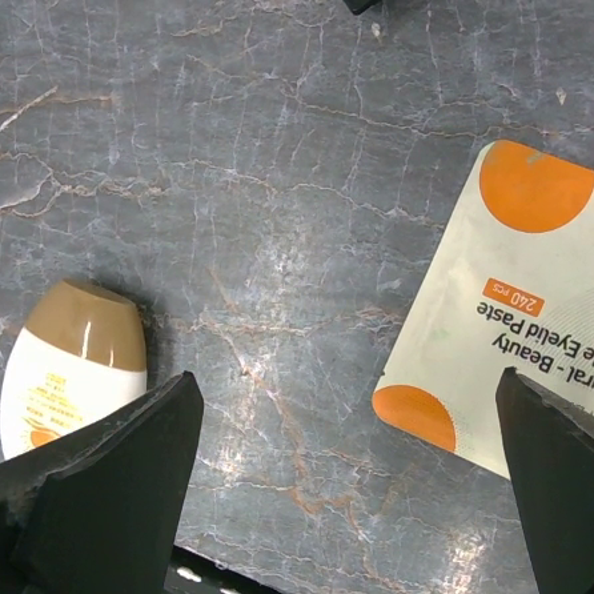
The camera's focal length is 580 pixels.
How far do the fingertips need to slide left or right to match up with the cream bottle at (76, 366)?
10.6 cm left, more or less.
How far are you from the white-orange sachet at (572, 300)? Measure from the fingertips.
roughly 9.8 cm
Robot, how far forward along the gripper's axis is the cream bottle at (76, 366) from your fingertips?
Around 4.6 cm forward.
